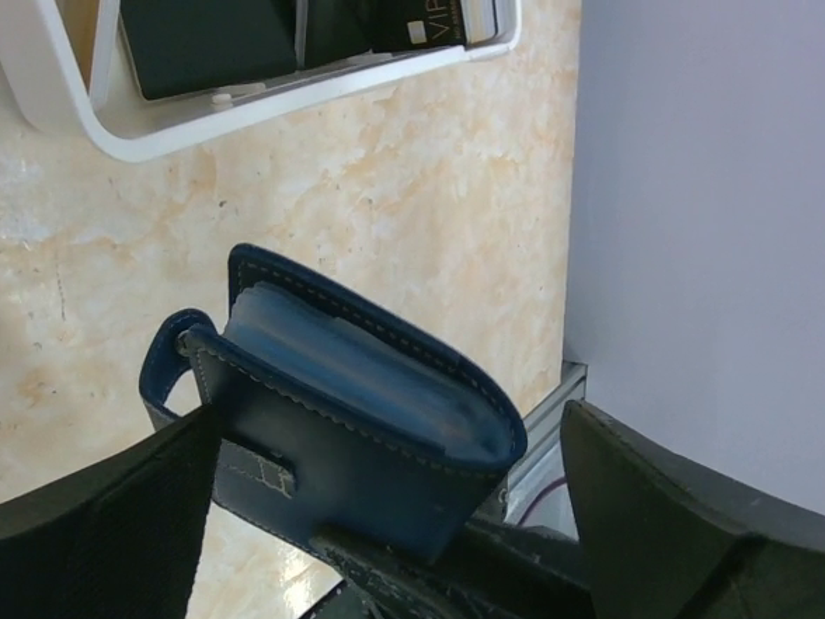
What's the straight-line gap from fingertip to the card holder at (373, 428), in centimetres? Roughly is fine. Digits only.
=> 2
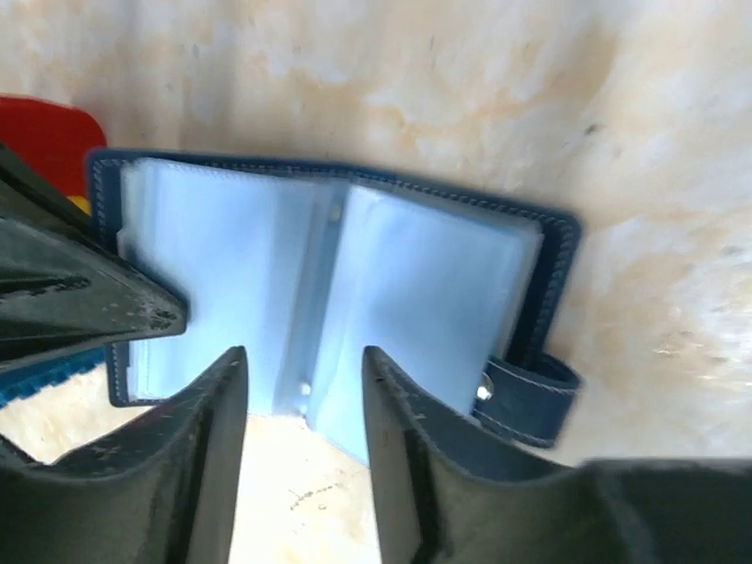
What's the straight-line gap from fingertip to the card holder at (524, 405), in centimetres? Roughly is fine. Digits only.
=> 6
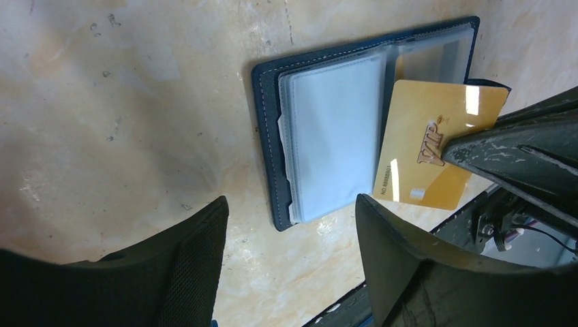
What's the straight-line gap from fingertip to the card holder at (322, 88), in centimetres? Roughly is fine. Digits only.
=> 6
